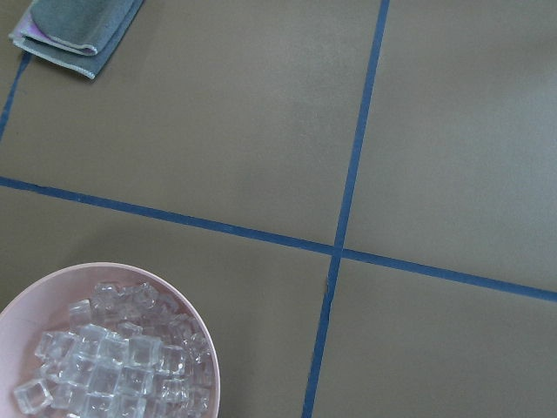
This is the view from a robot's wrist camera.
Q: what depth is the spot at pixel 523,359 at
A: 415 mm
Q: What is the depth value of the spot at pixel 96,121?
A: 464 mm
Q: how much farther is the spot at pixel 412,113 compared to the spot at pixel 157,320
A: 82 mm
